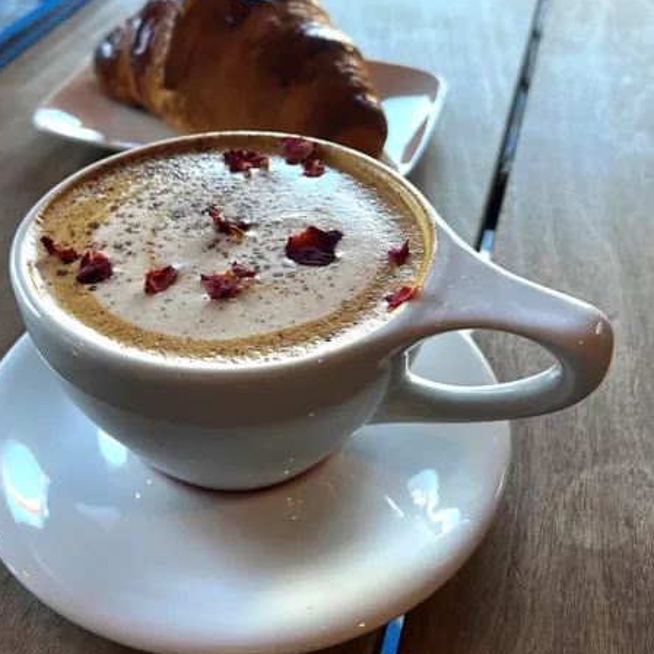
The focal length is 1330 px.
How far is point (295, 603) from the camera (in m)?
0.304
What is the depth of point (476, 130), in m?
0.526
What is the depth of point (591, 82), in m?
0.560
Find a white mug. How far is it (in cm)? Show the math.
Pixel: (313, 383)
Opposite edges: (67, 387), (610, 343)
Size in the image = sqrt((610 - 67)**2 + (387 - 343)**2) = 545 px
Real size ~ 12.6 cm
Depth = focal length * real size / size in the image = 1330 * 12.6 / 545 = 30.7 cm
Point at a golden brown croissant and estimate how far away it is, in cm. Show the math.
Pixel: (244, 62)
Opposite edges: (110, 35), (372, 91)
Size in the image = sqrt((372 - 110)**2 + (91 - 35)**2) = 268 px
Real size ~ 10.4 cm
Depth = focal length * real size / size in the image = 1330 * 10.4 / 268 = 51.6 cm
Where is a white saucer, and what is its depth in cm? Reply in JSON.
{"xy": [231, 540], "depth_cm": 32.2}
